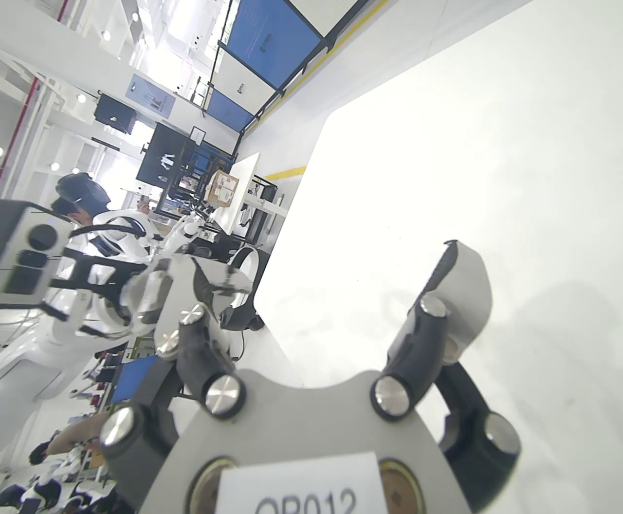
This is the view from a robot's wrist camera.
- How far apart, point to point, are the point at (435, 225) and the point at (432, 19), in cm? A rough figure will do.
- 178 cm
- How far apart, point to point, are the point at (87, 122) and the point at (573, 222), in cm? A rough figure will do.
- 640 cm
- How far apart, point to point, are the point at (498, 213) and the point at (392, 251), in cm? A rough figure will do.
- 12 cm
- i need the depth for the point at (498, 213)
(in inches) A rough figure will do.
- 9 in
